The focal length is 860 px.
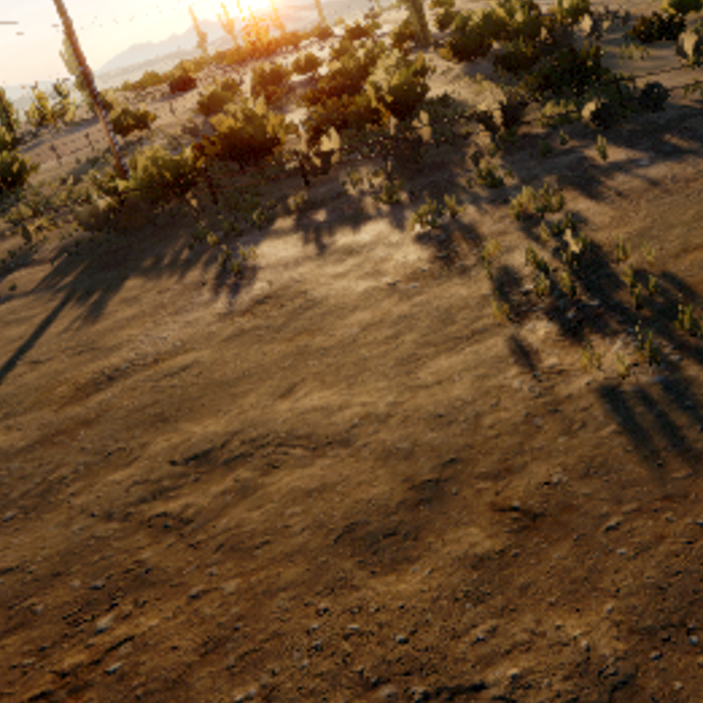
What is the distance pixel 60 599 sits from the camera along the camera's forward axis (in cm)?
811

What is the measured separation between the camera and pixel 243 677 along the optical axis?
6.30 meters

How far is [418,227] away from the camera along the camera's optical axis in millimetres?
14775

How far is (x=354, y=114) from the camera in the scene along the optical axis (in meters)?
25.8

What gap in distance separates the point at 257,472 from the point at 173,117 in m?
45.8

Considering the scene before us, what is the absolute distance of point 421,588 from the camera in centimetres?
636

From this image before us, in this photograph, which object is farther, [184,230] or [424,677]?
[184,230]

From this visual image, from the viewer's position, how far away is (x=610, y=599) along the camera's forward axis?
5531mm

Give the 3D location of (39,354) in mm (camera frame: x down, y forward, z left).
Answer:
(-141, 14813, 4564)

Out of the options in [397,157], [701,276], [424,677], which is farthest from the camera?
[397,157]

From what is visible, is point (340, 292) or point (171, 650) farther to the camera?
point (340, 292)

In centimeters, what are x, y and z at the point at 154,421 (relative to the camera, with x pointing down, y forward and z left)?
(68, 1095, 211)

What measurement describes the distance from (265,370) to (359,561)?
15.2 feet

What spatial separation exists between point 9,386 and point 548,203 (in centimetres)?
809

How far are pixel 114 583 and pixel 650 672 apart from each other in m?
4.62

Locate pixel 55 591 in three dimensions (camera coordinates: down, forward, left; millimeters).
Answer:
(1809, 8240, 2255)

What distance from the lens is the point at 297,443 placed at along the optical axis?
29.9 ft

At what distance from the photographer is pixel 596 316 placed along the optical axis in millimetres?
9222

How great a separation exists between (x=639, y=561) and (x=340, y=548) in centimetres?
240

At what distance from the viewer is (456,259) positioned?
41.4ft

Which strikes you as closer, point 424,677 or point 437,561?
point 424,677

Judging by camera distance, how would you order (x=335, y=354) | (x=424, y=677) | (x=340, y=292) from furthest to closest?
(x=340, y=292) → (x=335, y=354) → (x=424, y=677)

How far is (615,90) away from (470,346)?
11739 mm
